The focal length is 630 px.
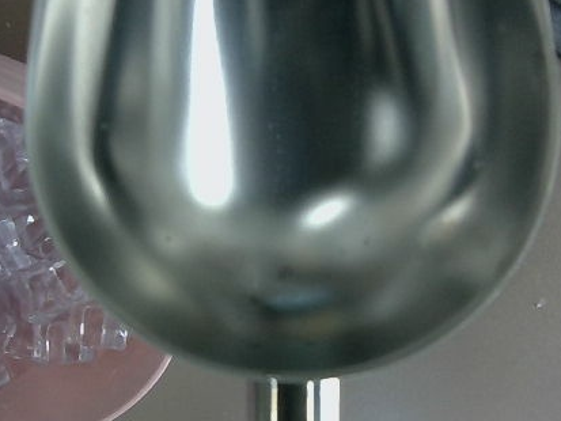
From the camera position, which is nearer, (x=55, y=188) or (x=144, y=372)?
(x=55, y=188)

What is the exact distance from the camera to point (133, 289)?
0.366 feet

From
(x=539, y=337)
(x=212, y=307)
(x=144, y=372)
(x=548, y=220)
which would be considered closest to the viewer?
(x=212, y=307)

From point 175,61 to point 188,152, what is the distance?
0.056 feet

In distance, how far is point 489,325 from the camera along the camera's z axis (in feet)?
1.422

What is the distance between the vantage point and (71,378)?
30.9cm

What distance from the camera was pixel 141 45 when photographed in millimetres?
116

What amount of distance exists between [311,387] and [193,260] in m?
0.031

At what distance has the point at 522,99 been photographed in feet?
0.420

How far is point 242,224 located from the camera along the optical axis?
11.4 cm

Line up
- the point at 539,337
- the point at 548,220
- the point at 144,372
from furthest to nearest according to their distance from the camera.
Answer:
the point at 539,337 → the point at 548,220 → the point at 144,372

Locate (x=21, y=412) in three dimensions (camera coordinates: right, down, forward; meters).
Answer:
(-0.130, 0.101, 0.303)

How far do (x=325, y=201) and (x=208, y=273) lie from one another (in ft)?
0.082

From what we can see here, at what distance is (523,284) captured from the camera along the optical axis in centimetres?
41.6

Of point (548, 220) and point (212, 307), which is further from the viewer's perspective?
point (548, 220)

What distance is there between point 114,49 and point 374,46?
0.047 m

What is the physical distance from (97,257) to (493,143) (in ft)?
0.248

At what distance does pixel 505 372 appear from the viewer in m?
0.466

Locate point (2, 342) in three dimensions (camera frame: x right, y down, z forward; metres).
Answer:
(-0.139, 0.066, 0.302)

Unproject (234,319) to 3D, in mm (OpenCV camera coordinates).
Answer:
(-8, 20, 111)

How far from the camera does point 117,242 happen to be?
112 mm

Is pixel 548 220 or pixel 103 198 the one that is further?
pixel 548 220
